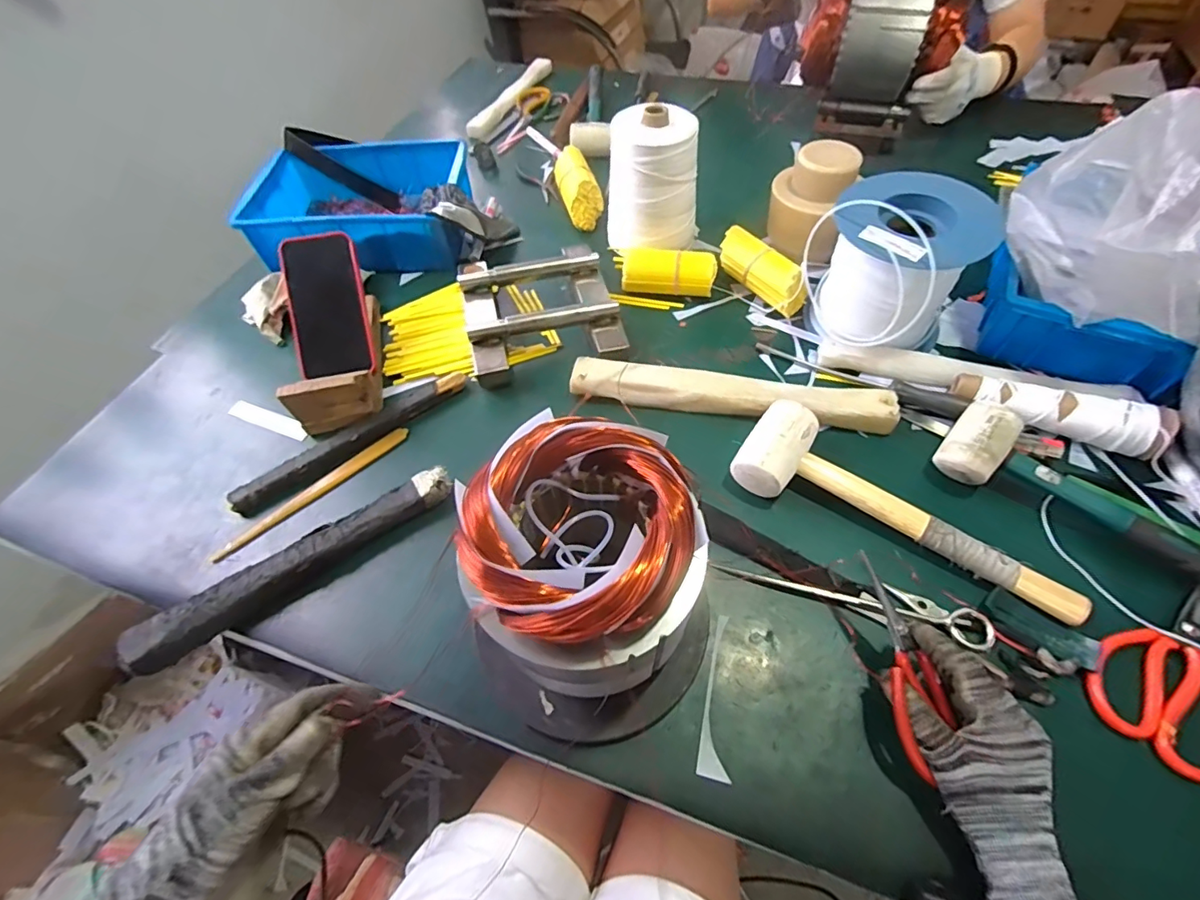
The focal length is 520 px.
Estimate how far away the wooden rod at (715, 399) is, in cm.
55.2
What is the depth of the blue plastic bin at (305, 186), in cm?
74.2
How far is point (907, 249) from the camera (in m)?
0.490
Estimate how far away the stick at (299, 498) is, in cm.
52.6
